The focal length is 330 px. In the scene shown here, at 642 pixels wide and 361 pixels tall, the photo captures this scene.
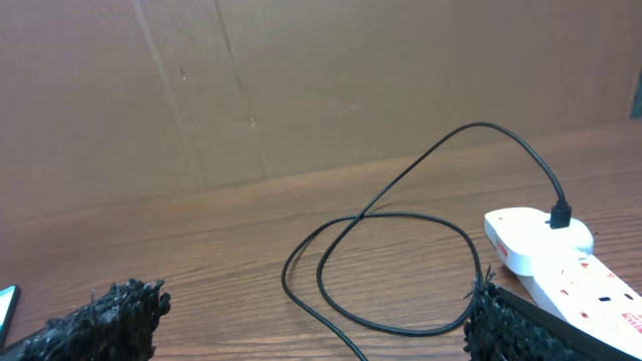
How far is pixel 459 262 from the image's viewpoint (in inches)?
13.84

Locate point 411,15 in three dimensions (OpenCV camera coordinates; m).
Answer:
(0.153, -0.267, 0.527)

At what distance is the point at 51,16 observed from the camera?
1.848 feet

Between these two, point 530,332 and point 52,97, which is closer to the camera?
point 530,332

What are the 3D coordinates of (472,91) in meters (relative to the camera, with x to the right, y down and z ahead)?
(0.273, -0.154, 0.571)

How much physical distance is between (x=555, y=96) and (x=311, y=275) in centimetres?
52.9

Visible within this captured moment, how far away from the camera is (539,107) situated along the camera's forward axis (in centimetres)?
57.5

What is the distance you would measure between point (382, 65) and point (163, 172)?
486mm

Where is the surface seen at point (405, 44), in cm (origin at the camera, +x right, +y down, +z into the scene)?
(14.8, -22.7, 54.6)

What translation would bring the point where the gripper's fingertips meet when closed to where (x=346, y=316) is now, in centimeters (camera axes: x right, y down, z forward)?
(2.8, 10.0, 22.4)

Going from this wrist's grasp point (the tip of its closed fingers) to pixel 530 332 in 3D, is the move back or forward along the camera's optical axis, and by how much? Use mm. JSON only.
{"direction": "back", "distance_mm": 24}

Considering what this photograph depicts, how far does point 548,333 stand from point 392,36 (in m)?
0.553

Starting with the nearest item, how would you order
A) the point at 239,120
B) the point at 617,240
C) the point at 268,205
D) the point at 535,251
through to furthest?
1. the point at 535,251
2. the point at 617,240
3. the point at 268,205
4. the point at 239,120

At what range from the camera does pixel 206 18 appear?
550mm

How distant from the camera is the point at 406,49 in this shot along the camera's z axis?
55.0 cm

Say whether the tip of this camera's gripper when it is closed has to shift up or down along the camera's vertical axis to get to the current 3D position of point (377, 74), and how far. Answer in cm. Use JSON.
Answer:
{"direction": "up", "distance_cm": 21.8}

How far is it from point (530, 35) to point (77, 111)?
0.832 meters

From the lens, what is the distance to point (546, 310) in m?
0.268

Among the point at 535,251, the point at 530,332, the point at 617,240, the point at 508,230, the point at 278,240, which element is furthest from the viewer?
the point at 278,240

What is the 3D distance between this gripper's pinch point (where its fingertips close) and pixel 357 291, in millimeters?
267

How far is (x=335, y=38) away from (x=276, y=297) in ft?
1.382

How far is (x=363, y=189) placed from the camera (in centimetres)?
54.2

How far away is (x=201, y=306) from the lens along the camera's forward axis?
14.75 inches

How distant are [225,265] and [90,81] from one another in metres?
0.459

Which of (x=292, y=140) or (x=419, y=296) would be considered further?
(x=292, y=140)

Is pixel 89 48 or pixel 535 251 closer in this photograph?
pixel 535 251

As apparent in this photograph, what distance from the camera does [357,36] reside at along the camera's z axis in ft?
1.793
